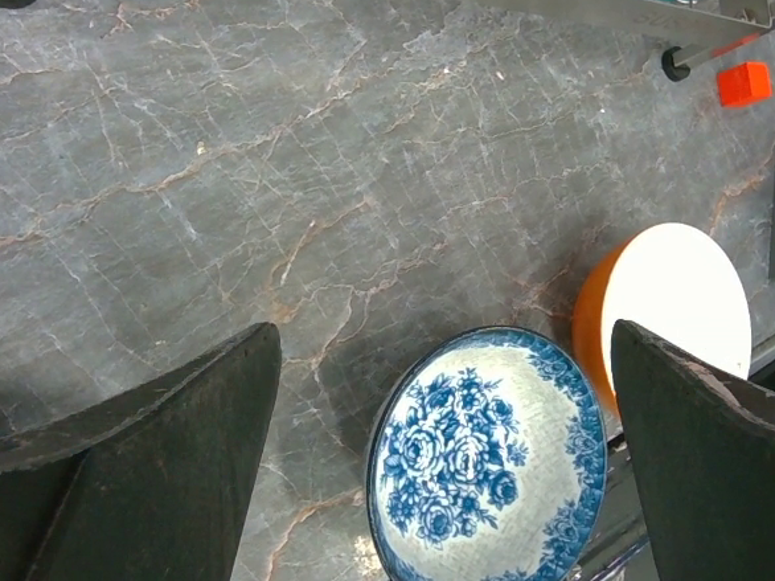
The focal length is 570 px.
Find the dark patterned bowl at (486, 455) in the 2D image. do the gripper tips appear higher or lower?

Higher.

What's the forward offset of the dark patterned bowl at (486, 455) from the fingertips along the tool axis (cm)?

2.7 centimetres.

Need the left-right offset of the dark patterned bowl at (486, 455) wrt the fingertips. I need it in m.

0.020 metres right.

